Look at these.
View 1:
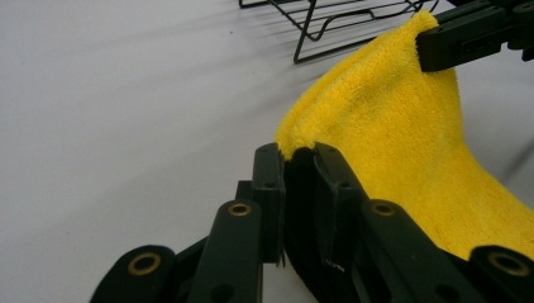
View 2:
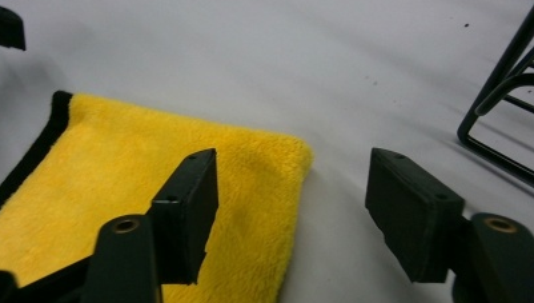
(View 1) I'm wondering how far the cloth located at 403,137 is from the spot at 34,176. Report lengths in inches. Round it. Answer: Looks like 9 inches.
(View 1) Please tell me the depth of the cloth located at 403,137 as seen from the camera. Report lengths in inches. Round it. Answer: About 6 inches from the camera.
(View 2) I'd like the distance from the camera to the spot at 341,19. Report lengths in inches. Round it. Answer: That's 7 inches.
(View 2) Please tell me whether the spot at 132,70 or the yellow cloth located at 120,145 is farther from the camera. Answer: The spot at 132,70 is the more distant one.
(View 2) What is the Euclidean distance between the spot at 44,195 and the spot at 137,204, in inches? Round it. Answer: Straight line: 3 inches.
